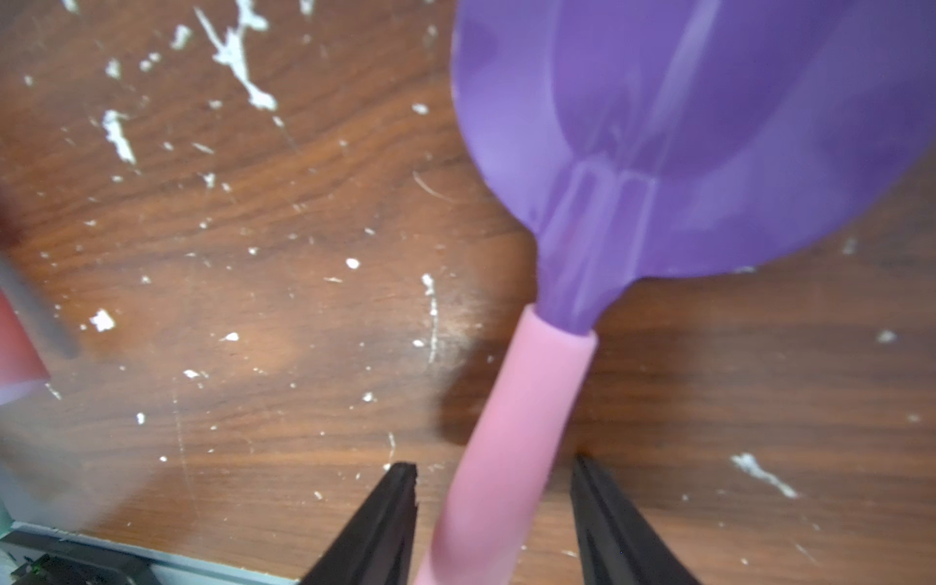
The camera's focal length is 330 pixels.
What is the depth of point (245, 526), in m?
0.172
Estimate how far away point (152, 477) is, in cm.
18.7
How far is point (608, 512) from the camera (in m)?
0.072
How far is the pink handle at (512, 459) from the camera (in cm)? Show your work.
Physical size ≈ 2.1 cm
Opposite edges: (468, 443), (549, 473)
Apparent size = sqrt((549 - 468)^2 + (473 - 443)^2) = 86 px
Distance = focal length * physical size / apparent size = 330 * 2.1 / 86 = 8.1 cm
